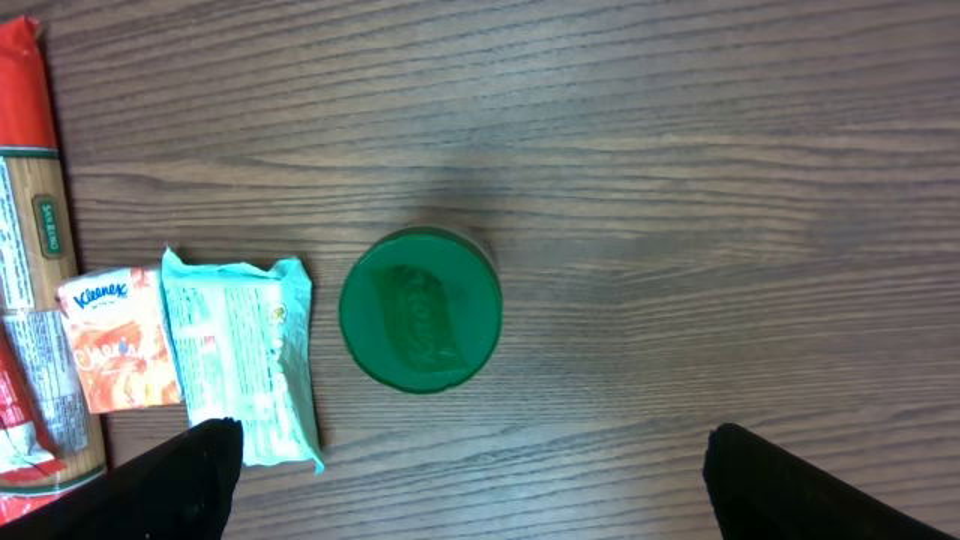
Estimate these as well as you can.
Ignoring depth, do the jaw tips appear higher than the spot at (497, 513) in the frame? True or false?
True.

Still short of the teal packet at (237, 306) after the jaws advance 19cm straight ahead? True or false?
False.

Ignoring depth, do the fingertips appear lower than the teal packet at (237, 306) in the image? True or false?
True.

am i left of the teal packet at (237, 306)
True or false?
False.

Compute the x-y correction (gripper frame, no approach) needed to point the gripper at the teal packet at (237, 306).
Left: 12.4cm, down: 5.1cm.

